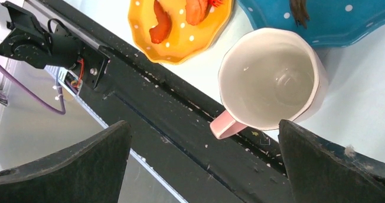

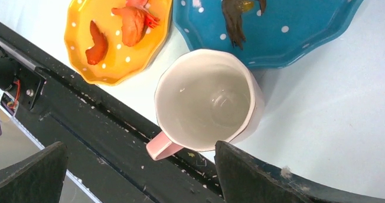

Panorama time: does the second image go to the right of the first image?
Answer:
yes
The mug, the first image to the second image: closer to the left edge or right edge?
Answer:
left edge
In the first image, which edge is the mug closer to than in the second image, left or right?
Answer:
right
